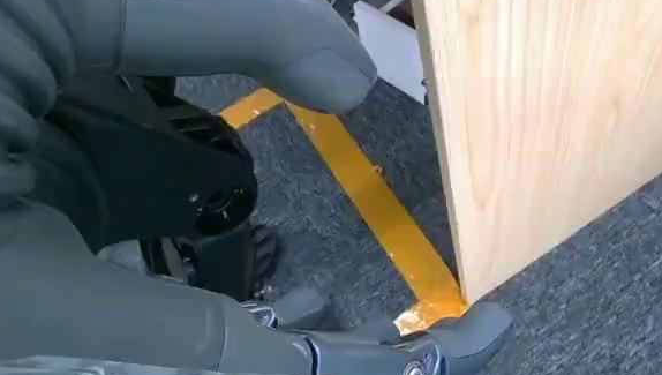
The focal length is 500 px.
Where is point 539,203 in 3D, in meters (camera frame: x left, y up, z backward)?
(-0.230, -0.018, -0.532)

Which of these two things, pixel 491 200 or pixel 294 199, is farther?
pixel 294 199

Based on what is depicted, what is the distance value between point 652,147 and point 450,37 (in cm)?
46.0

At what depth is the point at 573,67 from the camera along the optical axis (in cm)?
36.6

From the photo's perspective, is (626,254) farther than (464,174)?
Yes

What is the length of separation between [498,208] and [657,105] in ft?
0.696

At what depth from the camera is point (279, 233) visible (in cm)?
81.2

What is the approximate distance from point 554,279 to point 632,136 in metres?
0.229

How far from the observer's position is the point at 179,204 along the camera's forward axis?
352 mm

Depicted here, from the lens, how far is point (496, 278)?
650 millimetres

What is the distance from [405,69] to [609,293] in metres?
0.478

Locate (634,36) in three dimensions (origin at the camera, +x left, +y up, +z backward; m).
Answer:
(-0.243, 0.121, -0.377)

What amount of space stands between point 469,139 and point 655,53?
20.8 cm

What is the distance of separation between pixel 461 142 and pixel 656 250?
0.465 metres

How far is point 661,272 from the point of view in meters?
0.630

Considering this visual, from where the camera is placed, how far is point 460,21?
274 millimetres

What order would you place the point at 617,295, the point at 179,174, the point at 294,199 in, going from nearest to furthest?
the point at 179,174 → the point at 617,295 → the point at 294,199

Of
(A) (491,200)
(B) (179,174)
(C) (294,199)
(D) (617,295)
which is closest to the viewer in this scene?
(B) (179,174)

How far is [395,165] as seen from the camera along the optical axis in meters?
0.831

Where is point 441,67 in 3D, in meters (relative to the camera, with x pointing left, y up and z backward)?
(-0.066, 0.072, -0.293)

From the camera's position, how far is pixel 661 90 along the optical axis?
480 millimetres

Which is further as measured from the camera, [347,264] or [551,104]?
[347,264]

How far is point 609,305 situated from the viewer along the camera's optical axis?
0.627 metres
